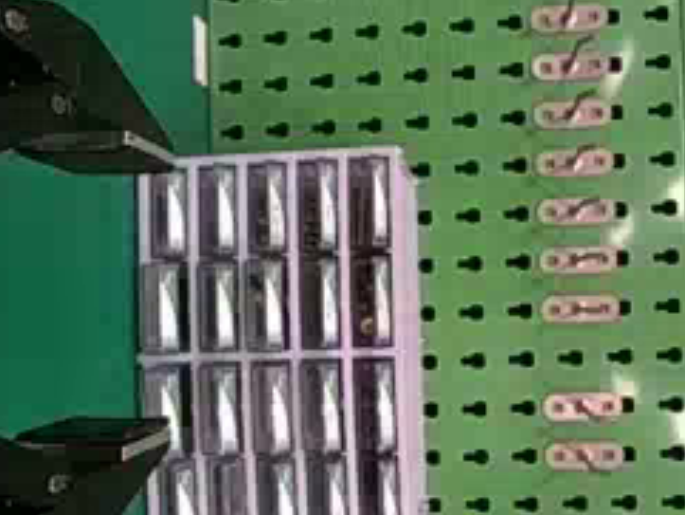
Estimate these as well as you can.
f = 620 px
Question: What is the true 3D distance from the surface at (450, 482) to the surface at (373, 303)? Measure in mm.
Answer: 255

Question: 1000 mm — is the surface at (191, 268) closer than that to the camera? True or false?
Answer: true

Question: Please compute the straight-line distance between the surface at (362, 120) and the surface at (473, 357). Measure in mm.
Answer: 298

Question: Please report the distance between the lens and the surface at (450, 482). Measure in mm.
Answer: 656

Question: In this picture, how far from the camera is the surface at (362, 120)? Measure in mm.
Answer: 713

